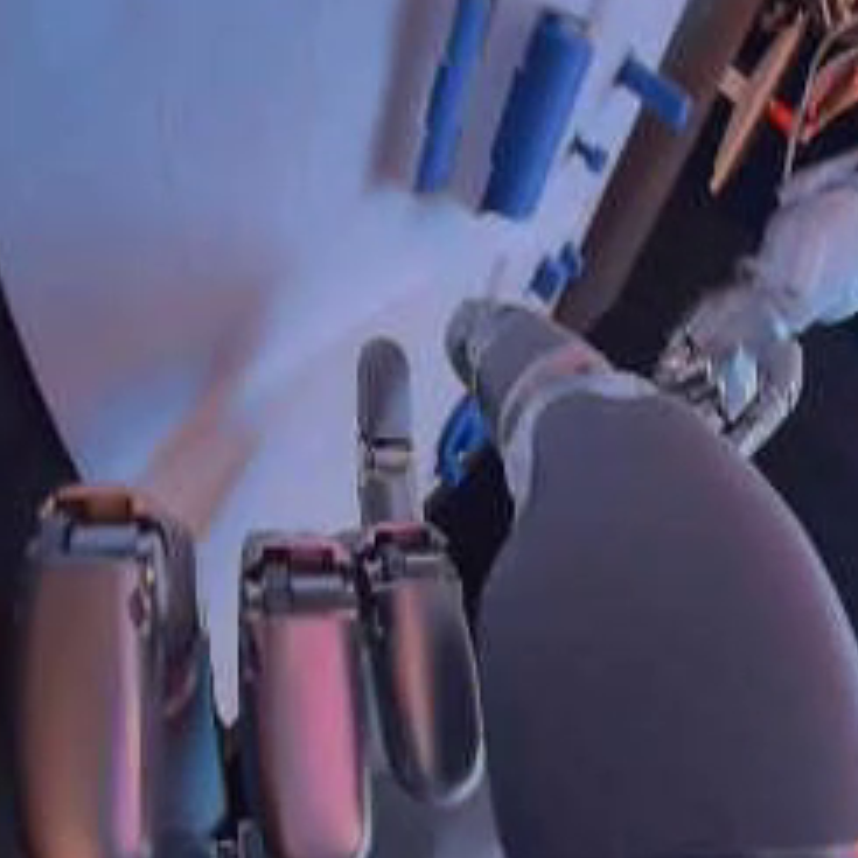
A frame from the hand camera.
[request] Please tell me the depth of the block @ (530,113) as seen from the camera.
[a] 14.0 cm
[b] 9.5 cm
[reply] [a]
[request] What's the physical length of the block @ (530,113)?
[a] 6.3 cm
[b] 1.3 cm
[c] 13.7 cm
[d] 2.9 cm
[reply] [a]
